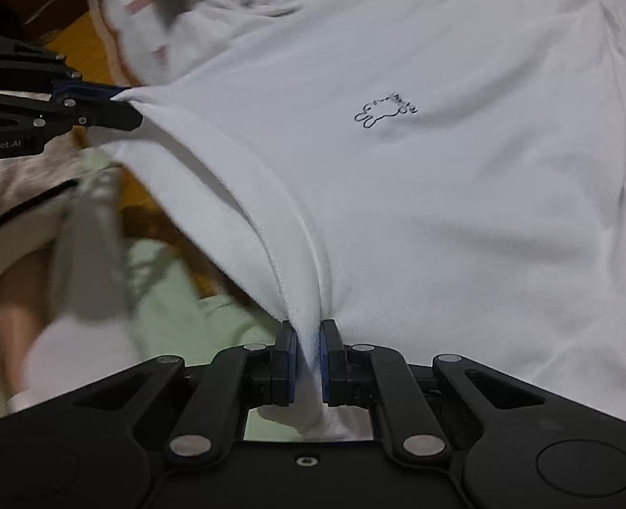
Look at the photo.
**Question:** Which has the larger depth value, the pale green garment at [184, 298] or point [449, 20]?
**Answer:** point [449, 20]

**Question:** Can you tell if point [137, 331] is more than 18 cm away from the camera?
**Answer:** yes

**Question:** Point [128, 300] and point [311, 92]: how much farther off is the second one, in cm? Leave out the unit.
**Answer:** 6.2

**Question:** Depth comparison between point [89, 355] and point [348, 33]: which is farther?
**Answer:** point [348, 33]

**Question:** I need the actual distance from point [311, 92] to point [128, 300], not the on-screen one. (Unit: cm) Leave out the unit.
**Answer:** 25.2

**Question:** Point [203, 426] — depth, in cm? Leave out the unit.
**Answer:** 6.3

